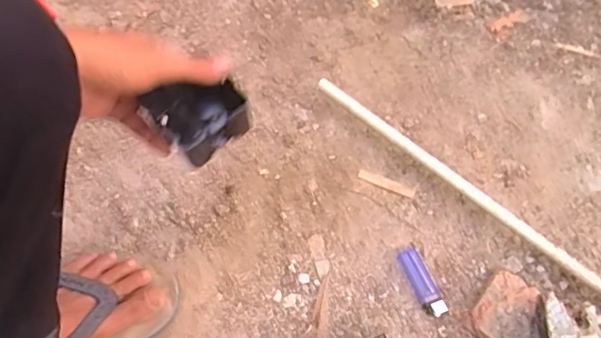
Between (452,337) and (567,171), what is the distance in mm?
274

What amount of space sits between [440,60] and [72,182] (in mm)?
531

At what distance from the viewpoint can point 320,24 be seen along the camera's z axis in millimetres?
780

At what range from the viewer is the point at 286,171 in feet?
2.182

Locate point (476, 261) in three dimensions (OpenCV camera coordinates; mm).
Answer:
(208, 110, 611)

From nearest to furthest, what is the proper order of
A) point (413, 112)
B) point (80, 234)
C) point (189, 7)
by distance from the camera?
point (80, 234)
point (413, 112)
point (189, 7)

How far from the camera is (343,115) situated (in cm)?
71.1

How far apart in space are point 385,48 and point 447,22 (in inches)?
4.23

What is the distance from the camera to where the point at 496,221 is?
63.5 centimetres

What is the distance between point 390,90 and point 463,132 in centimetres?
11.5

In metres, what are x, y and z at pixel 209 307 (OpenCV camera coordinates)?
(-0.101, 0.154, 0.575)

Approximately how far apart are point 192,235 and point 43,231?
28.8 centimetres

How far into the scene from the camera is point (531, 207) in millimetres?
647

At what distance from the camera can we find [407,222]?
637 mm

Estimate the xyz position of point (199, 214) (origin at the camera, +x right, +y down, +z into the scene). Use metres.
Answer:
(-0.123, 0.056, 0.629)

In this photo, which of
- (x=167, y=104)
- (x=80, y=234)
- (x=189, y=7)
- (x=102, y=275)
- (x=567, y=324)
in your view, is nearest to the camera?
(x=167, y=104)

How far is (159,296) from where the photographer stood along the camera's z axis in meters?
0.548

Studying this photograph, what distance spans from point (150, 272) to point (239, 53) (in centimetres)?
34.6

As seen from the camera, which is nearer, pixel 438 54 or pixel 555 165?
pixel 555 165

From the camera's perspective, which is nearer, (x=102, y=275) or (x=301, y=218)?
(x=102, y=275)

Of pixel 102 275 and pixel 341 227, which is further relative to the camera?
pixel 341 227

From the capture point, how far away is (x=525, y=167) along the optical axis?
67.2cm

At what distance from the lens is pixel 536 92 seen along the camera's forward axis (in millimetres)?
725
